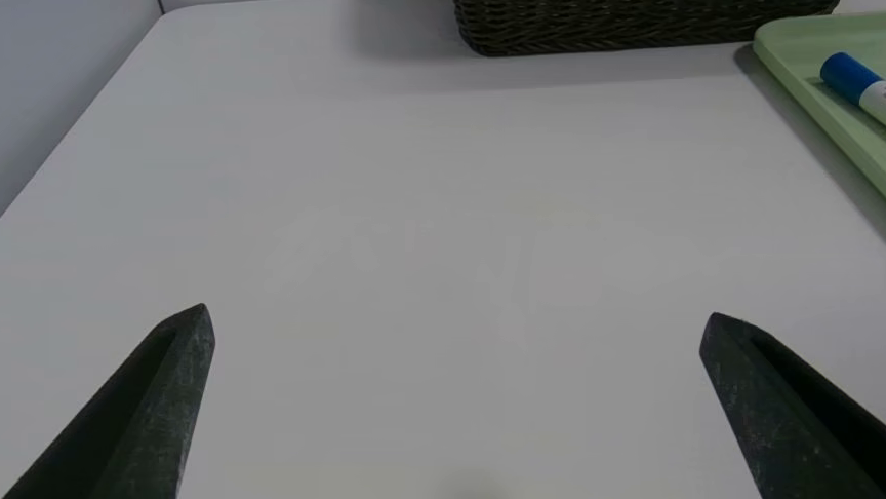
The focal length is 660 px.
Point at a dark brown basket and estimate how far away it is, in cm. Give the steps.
Pixel: (525, 12)
Endpoints: (456, 14), (806, 14)
Span in the image = 806 − 456 = 350 px
Real span ≈ 21.8 cm
Depth = focal length × real span ÷ span in the image = 660 × 21.8 ÷ 350 = 41.1 cm
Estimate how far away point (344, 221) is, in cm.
31.5
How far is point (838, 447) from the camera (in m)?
0.086
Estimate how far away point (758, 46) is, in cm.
39.5
